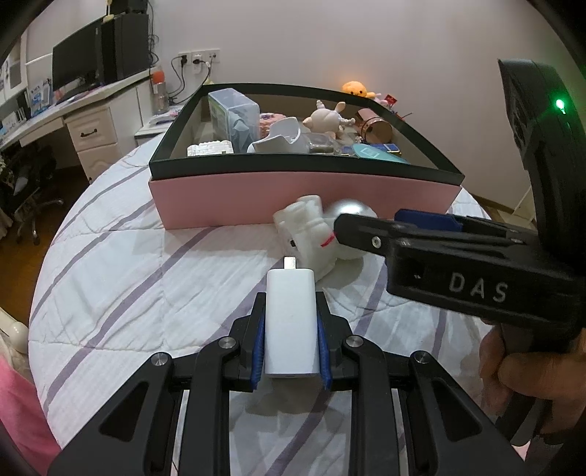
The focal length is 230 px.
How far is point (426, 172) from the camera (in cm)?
16.1
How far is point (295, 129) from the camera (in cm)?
17.4
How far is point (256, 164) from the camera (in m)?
0.134
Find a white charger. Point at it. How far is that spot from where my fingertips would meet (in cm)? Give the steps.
Where the fingertips would meet: pixel (287, 299), depth: about 13.1 cm
White charger: pixel (292, 354), depth: about 8.4 cm
Forward = object depth - fingertip depth = 8.4 - 13.1 = -4.7 cm
Right of the fingertips: about 0.2 cm
Down from the fingertips: about 1.2 cm
Distance = sqrt(forward^2 + right^2 + down^2) = sqrt((-4.7)^2 + 0.2^2 + 1.2^2) = 4.9 cm
